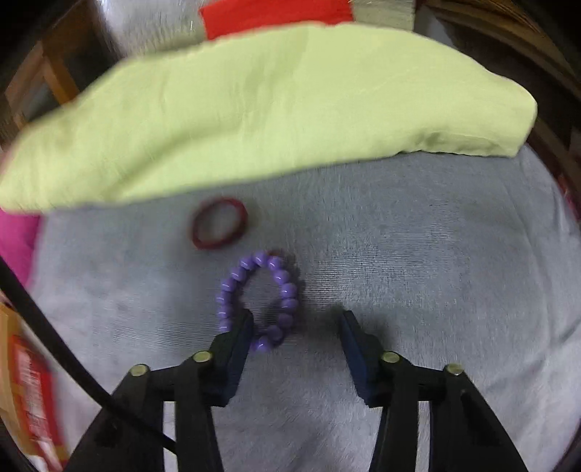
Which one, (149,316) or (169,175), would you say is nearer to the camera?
(149,316)

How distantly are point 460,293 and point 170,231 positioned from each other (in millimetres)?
235

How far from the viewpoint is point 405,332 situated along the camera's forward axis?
120mm

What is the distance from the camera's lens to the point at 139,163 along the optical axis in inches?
6.58

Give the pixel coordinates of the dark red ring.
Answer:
(218, 228)

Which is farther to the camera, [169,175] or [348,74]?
[169,175]

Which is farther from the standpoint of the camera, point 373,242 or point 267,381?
point 373,242

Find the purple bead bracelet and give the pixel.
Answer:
[259, 300]

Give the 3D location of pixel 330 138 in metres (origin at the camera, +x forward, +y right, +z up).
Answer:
(0.165, 0.030, 0.097)

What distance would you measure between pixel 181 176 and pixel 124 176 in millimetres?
72

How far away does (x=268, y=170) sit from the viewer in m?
0.179

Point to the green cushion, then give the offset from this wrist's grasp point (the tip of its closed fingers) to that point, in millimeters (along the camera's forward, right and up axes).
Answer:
(254,116), offset (36, -36, 159)

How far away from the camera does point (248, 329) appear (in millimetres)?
112

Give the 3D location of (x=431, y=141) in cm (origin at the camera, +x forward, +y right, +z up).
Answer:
(15.6, 12.4, 10.5)

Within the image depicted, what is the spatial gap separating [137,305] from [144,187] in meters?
0.124

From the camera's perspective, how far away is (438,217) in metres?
0.149

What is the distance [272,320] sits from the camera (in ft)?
0.432

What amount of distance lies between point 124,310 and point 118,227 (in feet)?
0.328

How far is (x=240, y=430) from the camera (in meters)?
0.105

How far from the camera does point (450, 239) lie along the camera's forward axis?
0.141 metres
